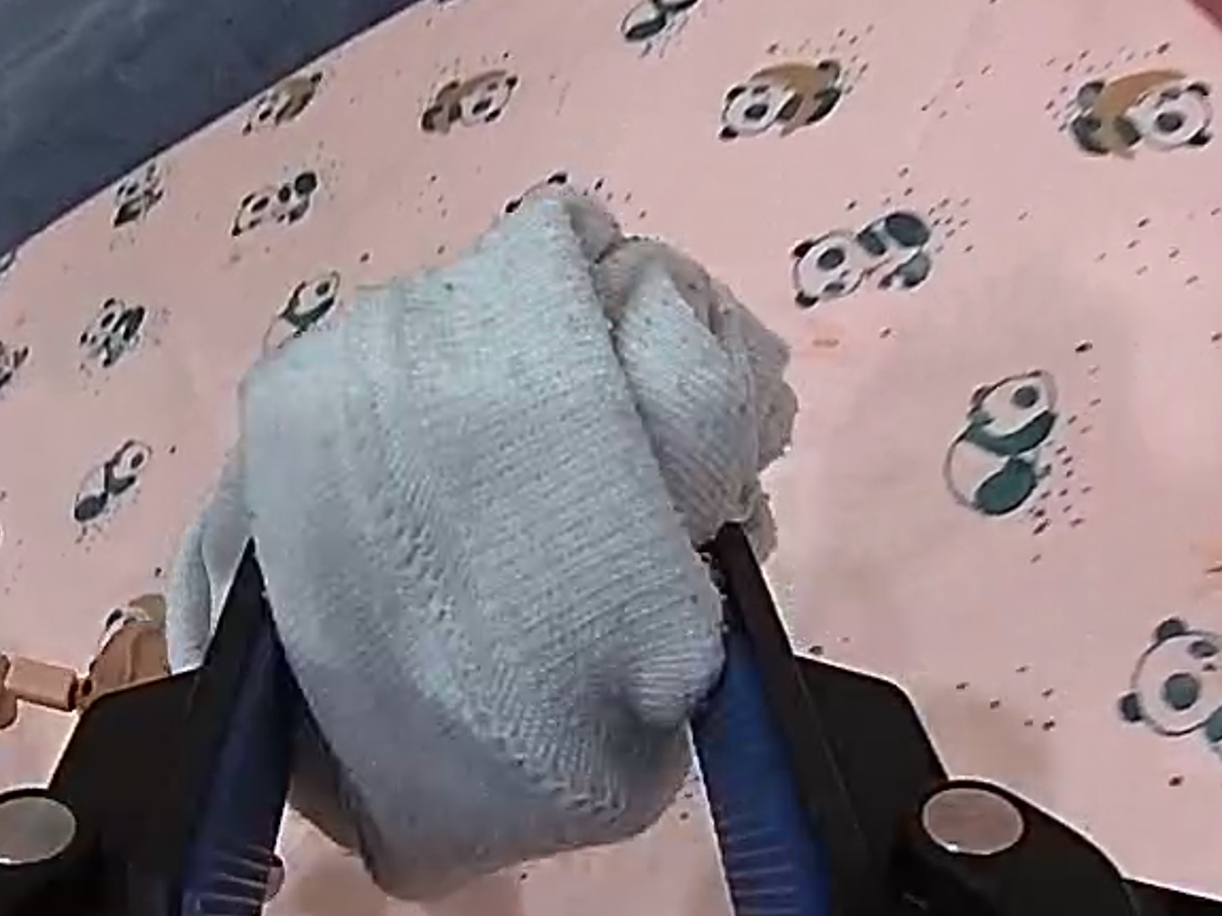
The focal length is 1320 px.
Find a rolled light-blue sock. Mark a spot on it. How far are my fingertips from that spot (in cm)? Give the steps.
Where the fingertips would meet: pixel (507, 631), depth: about 12.9 cm
Rolled light-blue sock: pixel (489, 513), depth: about 9.7 cm
Ahead = object depth - fingertip depth = 9.7 - 12.9 = -3.2 cm
Right of the fingertips: about -0.2 cm
Down from the fingertips: about -1.8 cm
Distance = sqrt(ahead^2 + right^2 + down^2) = sqrt((-3.2)^2 + (-0.2)^2 + (-1.8)^2) = 3.7 cm
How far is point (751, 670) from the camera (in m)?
0.094
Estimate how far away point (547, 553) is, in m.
0.096
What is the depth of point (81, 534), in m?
0.382
